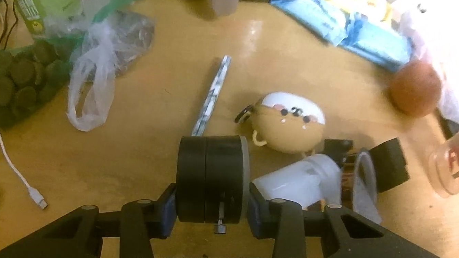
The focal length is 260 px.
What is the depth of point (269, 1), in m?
0.364
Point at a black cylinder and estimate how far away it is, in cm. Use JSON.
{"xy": [211, 177], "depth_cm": 11.8}
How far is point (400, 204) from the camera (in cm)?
22.5
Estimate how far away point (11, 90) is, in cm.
21.0
